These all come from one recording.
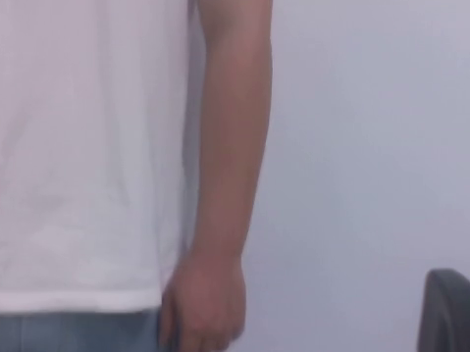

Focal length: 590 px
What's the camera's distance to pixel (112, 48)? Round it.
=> The depth is 58 cm.
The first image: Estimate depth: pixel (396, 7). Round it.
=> 82 cm or so.
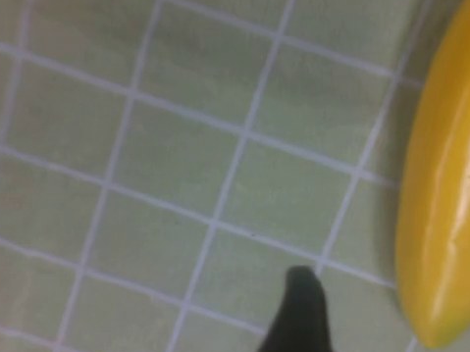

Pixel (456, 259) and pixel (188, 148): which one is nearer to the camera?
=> Pixel (456, 259) is nearer.
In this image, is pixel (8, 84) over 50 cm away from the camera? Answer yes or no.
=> No.
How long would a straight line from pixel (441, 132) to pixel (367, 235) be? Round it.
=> roughly 6 cm
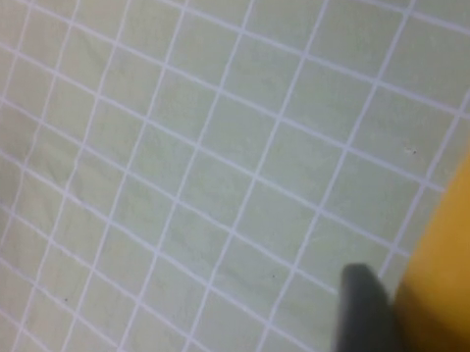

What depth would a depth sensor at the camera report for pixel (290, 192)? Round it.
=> Its depth is about 38 cm.
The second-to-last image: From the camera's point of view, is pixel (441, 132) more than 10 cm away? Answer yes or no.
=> Yes.
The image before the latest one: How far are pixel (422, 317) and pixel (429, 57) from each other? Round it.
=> approx 9 cm
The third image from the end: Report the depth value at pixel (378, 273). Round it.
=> It's about 88 cm away.
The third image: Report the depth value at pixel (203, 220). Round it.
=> 42 cm.
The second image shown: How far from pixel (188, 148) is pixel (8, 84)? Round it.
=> Approximately 7 cm.
